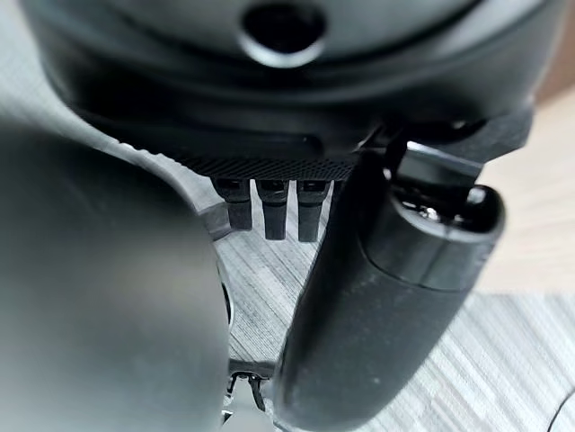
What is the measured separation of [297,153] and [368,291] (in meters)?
0.035

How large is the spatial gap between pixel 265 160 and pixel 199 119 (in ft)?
0.052

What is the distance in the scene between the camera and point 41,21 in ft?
0.163

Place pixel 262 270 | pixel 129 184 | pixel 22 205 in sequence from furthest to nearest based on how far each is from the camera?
pixel 262 270, pixel 129 184, pixel 22 205

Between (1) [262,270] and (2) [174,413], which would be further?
(1) [262,270]

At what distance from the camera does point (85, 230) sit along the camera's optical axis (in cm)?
5.2

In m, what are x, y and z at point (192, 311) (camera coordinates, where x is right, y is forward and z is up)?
(-0.030, 0.077, -0.024)

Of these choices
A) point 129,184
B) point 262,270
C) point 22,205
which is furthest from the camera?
point 262,270

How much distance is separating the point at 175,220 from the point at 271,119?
0.043m

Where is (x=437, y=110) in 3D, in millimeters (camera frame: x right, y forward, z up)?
(27, 53, 22)

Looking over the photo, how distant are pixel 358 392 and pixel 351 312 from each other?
0.112 ft

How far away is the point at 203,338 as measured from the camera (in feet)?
0.251

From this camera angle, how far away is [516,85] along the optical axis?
54 millimetres

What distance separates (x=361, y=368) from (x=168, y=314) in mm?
54

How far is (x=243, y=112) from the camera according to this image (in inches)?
2.02

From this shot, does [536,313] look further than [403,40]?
Yes

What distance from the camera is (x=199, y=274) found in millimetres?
83

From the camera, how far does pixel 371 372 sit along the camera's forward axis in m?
0.077

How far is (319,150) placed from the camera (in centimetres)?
6.4

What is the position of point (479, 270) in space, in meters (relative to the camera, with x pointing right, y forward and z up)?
(0.044, 0.067, -0.011)

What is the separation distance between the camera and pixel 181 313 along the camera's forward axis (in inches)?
2.81
